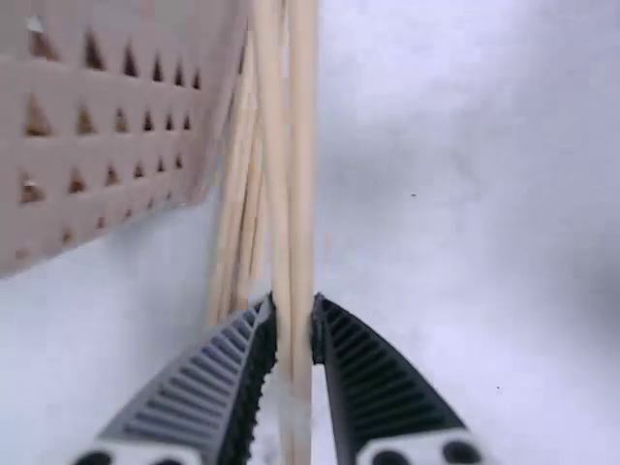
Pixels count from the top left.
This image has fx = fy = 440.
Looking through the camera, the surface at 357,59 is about 17.3 cm away.
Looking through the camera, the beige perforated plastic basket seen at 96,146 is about 11.3 cm away.
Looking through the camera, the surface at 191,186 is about 18.9 cm away.
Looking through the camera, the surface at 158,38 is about 12.2 cm away.
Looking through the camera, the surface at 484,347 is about 20.6 cm away.
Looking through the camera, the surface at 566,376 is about 20.6 cm away.
